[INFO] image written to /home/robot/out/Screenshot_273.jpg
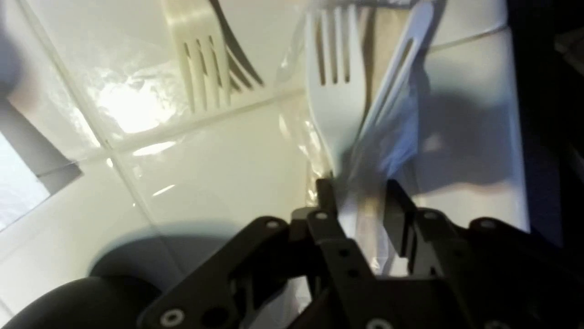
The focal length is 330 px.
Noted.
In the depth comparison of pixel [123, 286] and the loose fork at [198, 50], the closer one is the loose fork at [198, 50].
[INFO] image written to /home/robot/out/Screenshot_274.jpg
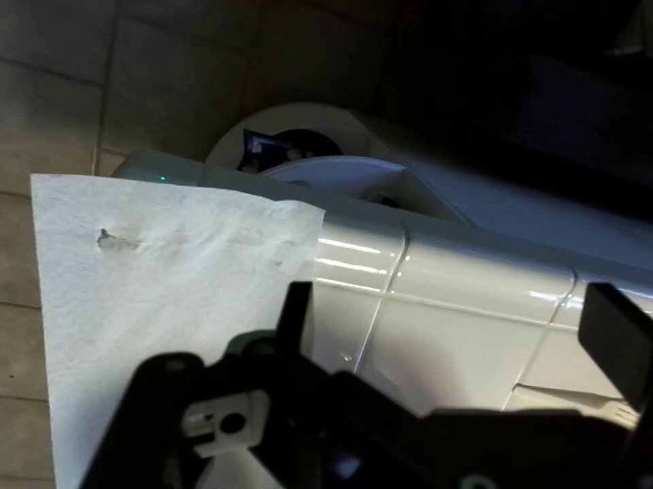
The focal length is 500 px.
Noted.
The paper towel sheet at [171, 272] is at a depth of fourteen inches.
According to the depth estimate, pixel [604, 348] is six inches from the camera.
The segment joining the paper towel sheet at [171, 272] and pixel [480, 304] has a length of nine inches.
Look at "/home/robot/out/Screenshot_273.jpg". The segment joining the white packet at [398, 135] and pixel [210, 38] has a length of four inches.
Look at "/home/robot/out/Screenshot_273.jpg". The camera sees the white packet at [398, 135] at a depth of six inches.
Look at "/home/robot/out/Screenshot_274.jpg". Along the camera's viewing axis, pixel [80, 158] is forty-eight inches out.
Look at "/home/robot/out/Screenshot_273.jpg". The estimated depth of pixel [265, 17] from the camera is six inches.
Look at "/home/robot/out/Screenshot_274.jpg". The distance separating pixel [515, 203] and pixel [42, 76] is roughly forty-one inches.
